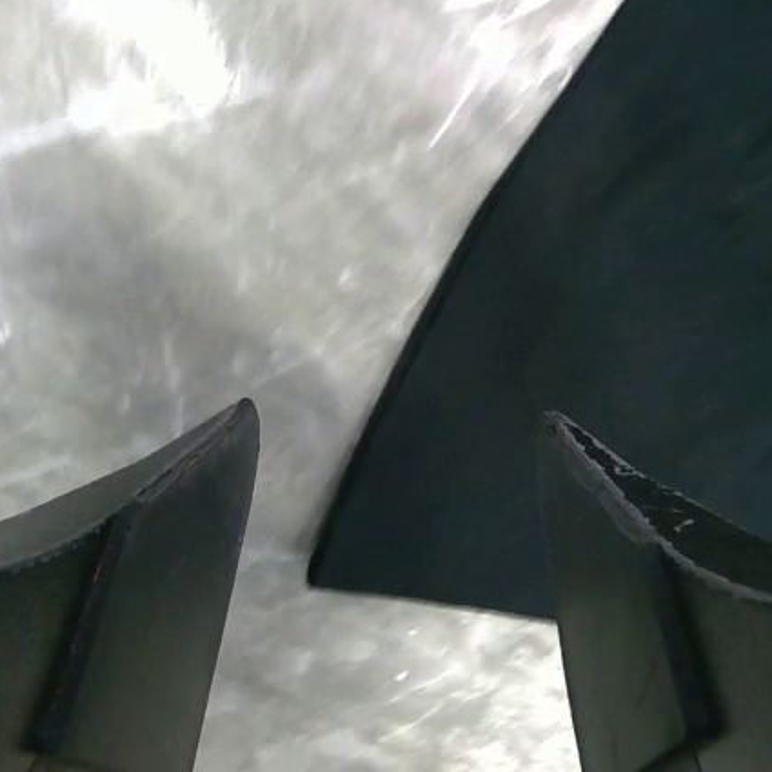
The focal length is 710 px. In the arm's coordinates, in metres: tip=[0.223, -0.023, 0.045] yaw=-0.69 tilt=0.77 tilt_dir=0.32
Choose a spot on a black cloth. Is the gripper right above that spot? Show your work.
Black cloth: pixel (736, 262)
Spot straight below the gripper: (330, 372)
Offset right in the image ≈ 0.135 m
Offset up in the image ≈ 0.023 m
Image right, in the arm's axes = (cos(yaw), sin(yaw)) = (cos(-0.69), sin(-0.69)) = (0.771, -0.637)
Image up, in the arm's axes = (-sin(yaw), cos(yaw)) = (0.637, 0.771)
Move = offset right × image right + offset up × image up = 0.135 × (0.771, -0.637) + 0.023 × (0.637, 0.771) = (0.119, -0.068) m
New position = tip + move = (0.223, -0.023) + (0.119, -0.068) = (0.342, -0.091) m
Length of the move = √(0.119² + (-0.068)²) = 0.137 m
Lined up (within 0.02 m)? 0.137 ≥ 0.02, so no
